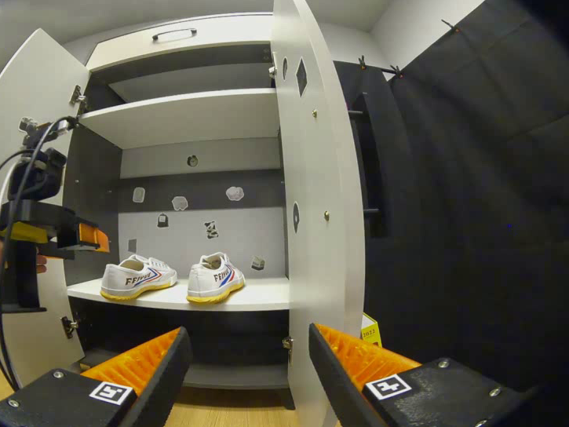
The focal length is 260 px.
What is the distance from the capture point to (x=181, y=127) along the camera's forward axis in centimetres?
58.9

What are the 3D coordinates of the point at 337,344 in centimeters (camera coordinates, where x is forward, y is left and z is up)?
(12.1, -3.3, -8.3)

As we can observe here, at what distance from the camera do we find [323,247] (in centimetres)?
21.4

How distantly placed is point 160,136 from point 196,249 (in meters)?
0.390

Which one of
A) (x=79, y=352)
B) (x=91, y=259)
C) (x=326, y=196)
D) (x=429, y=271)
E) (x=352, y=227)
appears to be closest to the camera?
(x=352, y=227)

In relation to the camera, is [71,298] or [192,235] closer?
[71,298]

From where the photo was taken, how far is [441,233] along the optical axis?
820 millimetres

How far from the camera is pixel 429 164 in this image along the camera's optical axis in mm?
875

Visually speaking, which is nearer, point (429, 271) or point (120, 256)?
point (120, 256)

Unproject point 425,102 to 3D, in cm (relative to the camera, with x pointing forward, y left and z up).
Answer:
(85.1, -62.7, 52.2)

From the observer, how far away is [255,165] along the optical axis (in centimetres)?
71.5

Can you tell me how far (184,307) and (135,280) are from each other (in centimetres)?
11.9

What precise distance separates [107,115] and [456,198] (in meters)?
1.108

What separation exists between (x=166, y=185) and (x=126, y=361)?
0.683 meters

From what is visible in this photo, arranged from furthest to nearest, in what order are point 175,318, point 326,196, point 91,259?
point 175,318 > point 91,259 > point 326,196

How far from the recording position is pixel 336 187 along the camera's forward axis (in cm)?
17.9

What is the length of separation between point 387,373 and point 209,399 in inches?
22.13

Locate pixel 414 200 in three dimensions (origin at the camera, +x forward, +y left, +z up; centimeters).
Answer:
(91.7, -53.0, 5.6)

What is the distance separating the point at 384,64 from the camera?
1650 mm

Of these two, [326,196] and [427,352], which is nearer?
[326,196]

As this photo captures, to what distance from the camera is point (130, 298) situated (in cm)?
39.3

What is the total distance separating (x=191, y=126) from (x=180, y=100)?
0.470ft

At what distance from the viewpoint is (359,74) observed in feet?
3.321
